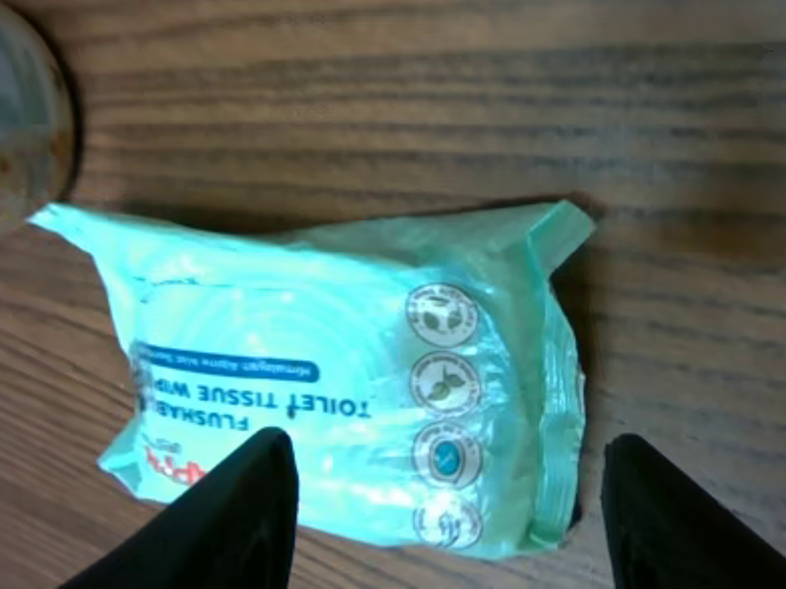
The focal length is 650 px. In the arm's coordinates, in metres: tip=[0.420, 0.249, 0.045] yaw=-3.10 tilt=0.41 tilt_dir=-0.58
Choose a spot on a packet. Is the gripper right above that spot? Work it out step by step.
Packet: at (369, 335)
Going straight down, the gripper lands at: (512, 375)
Error right in the picture ~ -0.028 m
Error up in the picture ~ 0.006 m
Picture right, in the arm's axes = (cos(yaw), sin(yaw)) = (cos(-3.10), sin(-3.10)) = (-0.999, -0.042)
Picture up, in the arm's axes = (-sin(yaw), cos(yaw)) = (0.042, -0.999)
Move = error right * picture right + error up * picture up = -0.028 * (-0.999, -0.042) + 0.006 * (0.042, -0.999) = (0.028, -0.005) m
Goal = tip + move = (0.420, 0.249) + (0.028, -0.005) = (0.448, 0.244) m
Length of the move = sqrt(0.028**2 + (-0.005)**2) = 0.028 m
Lined up (within 0.02 m)? 0.028 >= 0.02, so no
